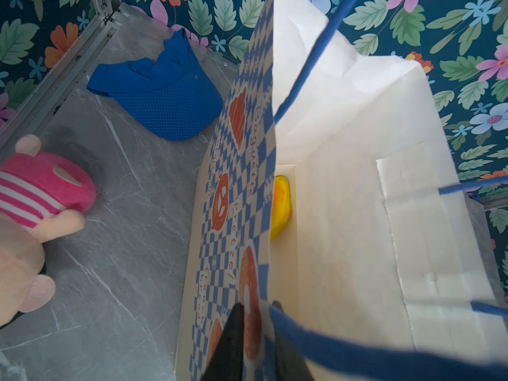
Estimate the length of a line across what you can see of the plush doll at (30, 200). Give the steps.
Actual span ≈ 17.7 cm
Endpoints: (30, 135), (30, 310)
Span in the image = 310 - 135 = 175 px
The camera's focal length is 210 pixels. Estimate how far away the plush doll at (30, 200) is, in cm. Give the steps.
Distance from the camera = focal length · actual span / span in the image = 210 · 17.7 / 175 = 21.2 cm
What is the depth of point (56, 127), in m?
0.31
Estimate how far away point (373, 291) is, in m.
0.19
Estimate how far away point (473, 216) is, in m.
0.67
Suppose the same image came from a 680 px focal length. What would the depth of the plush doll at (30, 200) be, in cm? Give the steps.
Distance from the camera = focal length · actual span / span in the image = 680 · 17.7 / 175 = 68.8 cm
